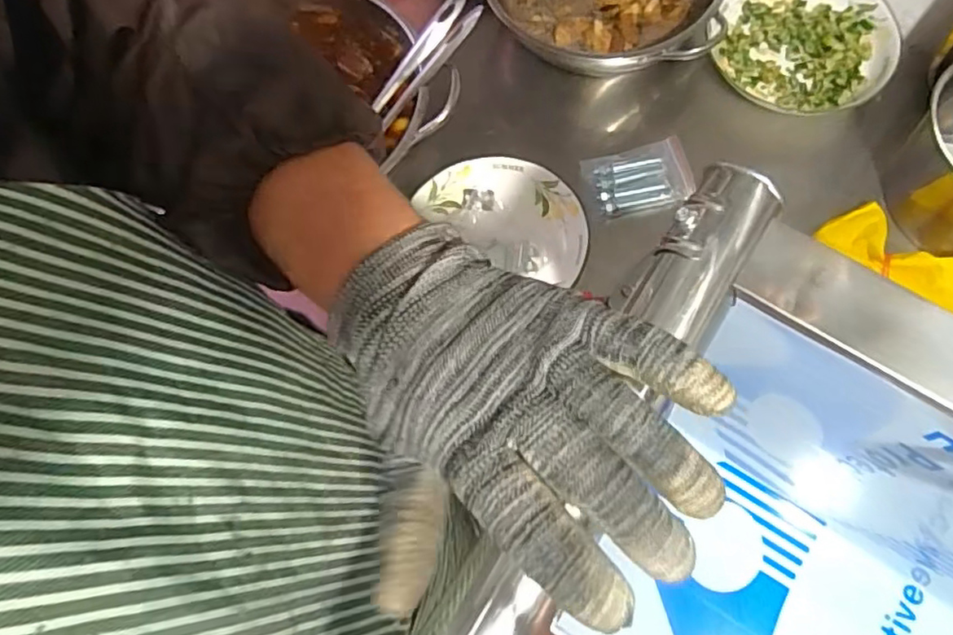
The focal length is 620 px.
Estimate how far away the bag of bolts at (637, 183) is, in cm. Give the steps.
Opposite edges: (583, 196), (690, 167)
Physical size ≈ 11.2 cm
Size in pixels = √((690 − 583)² + (196 − 167)²) = 111 px
Distance = focal length × physical size / size in pixels = 620 × 11.2 / 111 = 62.6 cm
